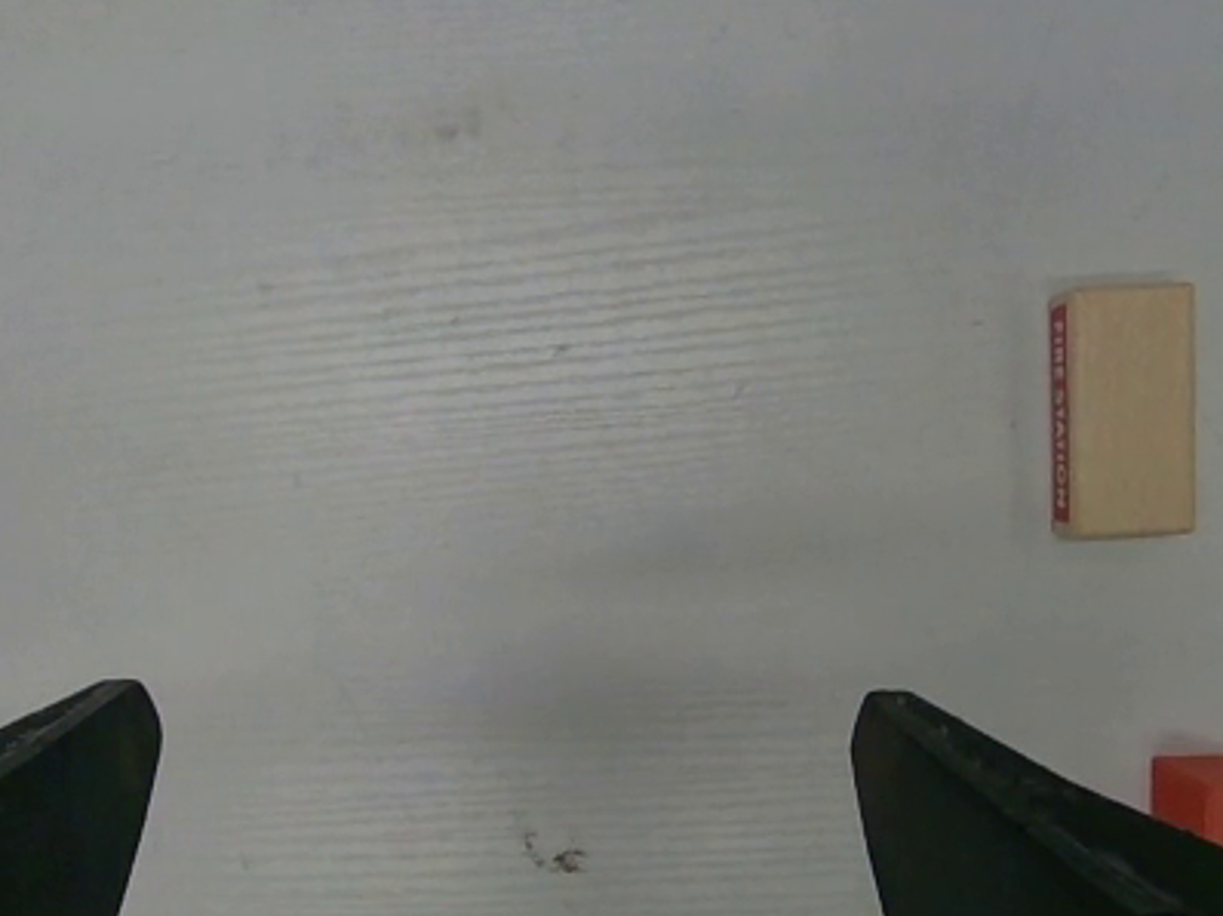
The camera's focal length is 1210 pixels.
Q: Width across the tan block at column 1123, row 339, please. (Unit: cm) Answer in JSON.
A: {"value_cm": 3.1}
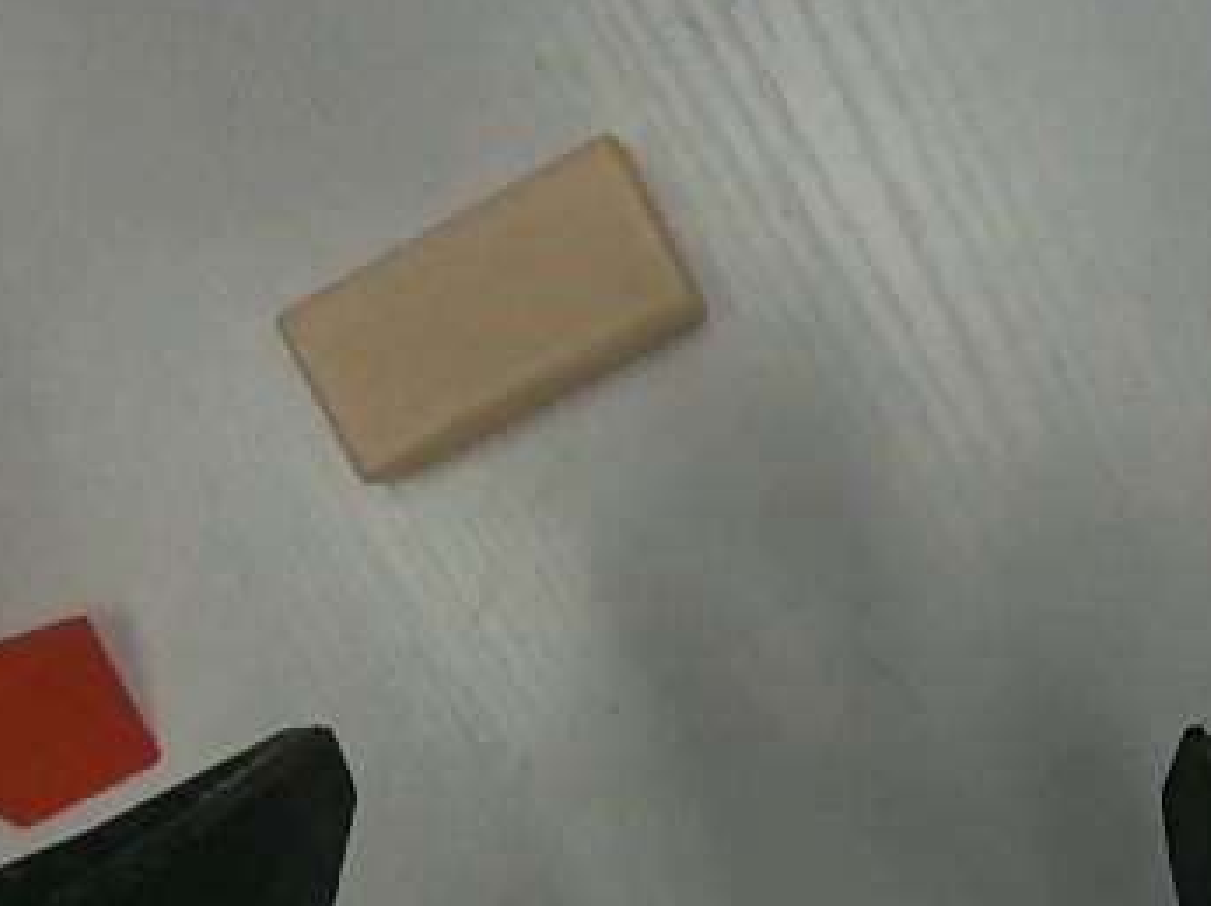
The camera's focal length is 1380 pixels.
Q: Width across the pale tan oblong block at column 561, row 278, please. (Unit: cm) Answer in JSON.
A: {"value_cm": 3.0}
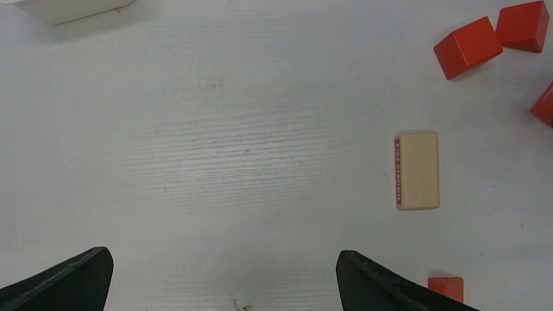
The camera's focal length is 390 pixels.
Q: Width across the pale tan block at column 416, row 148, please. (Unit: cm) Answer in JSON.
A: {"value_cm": 3.1}
